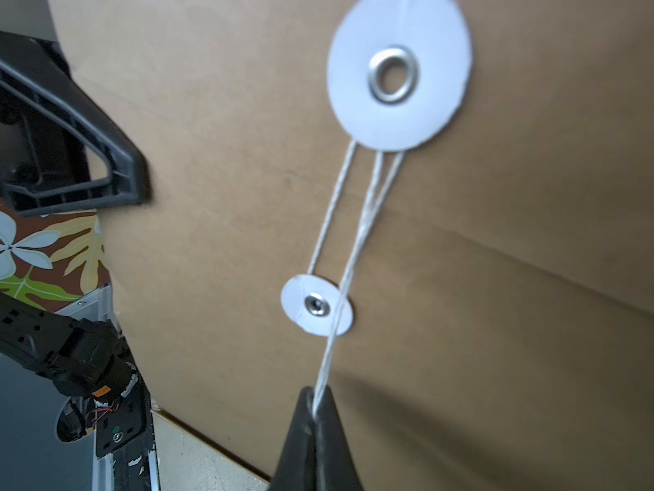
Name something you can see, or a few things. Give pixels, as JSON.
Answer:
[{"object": "string", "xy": [362, 235]}]

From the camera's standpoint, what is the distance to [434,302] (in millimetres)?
70

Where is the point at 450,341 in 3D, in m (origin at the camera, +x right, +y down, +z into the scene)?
(0.032, 0.024, 0.074)

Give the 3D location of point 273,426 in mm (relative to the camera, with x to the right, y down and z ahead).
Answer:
(-29, 91, 147)

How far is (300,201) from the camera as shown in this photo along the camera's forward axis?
7.1 centimetres

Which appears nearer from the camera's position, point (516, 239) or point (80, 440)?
point (516, 239)

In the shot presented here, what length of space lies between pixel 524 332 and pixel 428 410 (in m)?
0.041

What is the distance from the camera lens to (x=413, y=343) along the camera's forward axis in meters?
0.079

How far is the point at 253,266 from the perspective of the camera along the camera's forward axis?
0.090 m

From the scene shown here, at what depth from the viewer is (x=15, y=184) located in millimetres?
109

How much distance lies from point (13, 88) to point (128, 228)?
0.188 feet

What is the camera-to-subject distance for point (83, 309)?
62.0cm

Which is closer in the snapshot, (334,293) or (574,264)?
(574,264)

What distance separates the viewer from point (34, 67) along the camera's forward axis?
0.094 m

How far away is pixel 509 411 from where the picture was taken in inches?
3.02

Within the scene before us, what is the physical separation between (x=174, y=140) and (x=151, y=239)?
4.7 centimetres

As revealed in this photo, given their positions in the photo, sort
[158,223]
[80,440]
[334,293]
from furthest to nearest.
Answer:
[80,440]
[158,223]
[334,293]

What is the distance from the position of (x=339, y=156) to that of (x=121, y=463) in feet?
1.827
